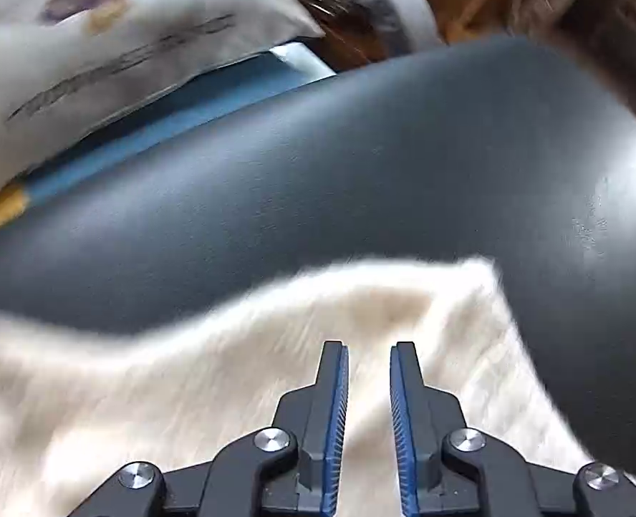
- depth of the surface at (623, 3) relative to the surface at (229, 225), how much more
(in centimeters) A rough figure will do.
= 157
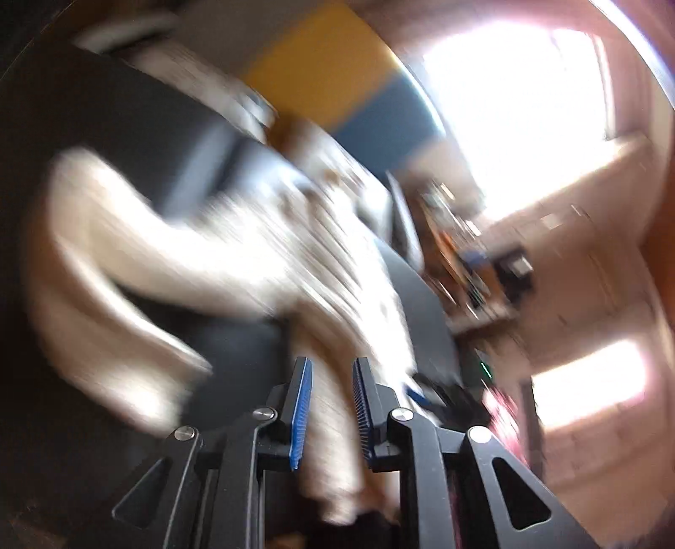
- depth of the surface at (433, 276) relative to the surface at (150, 189), how much more
(in centimeters) A rough figure will do.
= 127
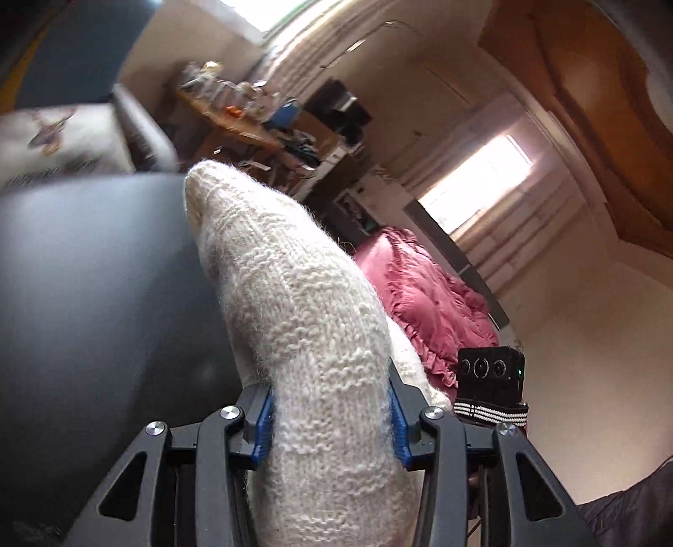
- depth of the surface at (436, 194) relative to the surface at (274, 107), how much more
(in centimeters) A rough figure will do.
= 156
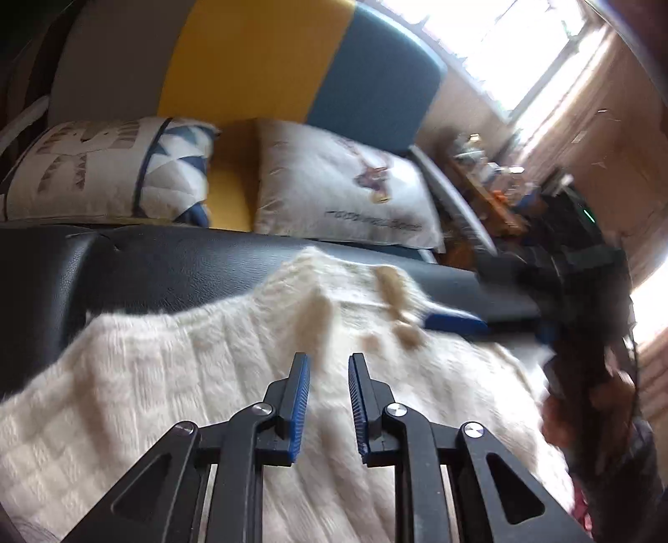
- depth of the surface at (232, 79) relative to the surface at (275, 241), how much more
(in centimeters) A rough figure will do.
= 18
